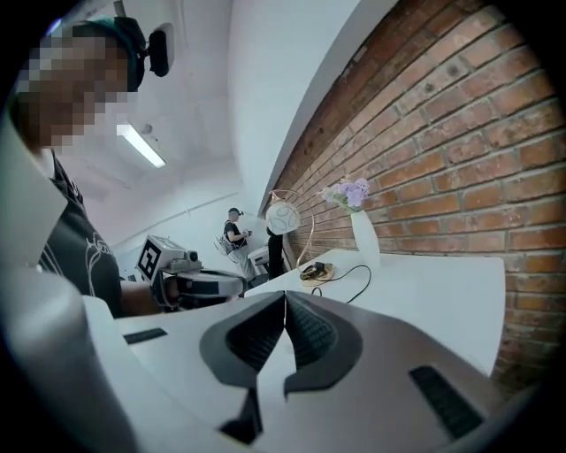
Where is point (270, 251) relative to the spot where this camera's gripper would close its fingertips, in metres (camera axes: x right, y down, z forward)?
(-0.135, 0.200, 1.222)

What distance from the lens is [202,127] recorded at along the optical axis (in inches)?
73.41

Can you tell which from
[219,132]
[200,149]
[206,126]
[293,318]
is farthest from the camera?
[200,149]

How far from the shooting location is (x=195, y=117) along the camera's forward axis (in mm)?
1570

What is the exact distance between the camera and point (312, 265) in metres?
0.584

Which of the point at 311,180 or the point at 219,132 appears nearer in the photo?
the point at 311,180

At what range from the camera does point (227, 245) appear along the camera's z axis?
2390 mm

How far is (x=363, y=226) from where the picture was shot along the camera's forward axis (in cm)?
40.6

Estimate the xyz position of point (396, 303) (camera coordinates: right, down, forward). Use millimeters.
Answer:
(261, 180, 229)

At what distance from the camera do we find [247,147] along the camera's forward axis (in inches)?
57.23

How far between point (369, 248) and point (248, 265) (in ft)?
7.553

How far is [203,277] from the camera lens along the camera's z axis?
169mm

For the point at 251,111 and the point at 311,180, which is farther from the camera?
the point at 251,111

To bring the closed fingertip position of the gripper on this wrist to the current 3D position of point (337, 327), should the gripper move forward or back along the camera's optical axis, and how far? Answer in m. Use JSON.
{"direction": "back", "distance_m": 0.056}

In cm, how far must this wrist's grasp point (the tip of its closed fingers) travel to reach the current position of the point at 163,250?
18.6

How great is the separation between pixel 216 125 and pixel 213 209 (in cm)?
174.5

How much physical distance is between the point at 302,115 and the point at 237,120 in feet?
5.016

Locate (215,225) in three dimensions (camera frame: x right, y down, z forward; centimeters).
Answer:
(-154.5, -3.4, 279.7)

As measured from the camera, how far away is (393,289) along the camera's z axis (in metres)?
0.277

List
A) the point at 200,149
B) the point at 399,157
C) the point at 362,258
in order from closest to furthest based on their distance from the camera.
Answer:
the point at 399,157
the point at 362,258
the point at 200,149

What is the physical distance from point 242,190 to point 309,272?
2.898 metres

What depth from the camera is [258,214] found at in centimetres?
273.3

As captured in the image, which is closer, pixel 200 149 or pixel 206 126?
pixel 206 126

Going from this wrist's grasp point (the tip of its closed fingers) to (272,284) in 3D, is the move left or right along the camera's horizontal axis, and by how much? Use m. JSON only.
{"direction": "left", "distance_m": 0.053}

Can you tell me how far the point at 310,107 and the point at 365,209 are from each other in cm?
49.1

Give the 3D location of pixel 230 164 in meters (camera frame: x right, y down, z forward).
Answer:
(-1.326, -1.542, 2.979)

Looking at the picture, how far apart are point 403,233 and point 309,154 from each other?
0.619 metres
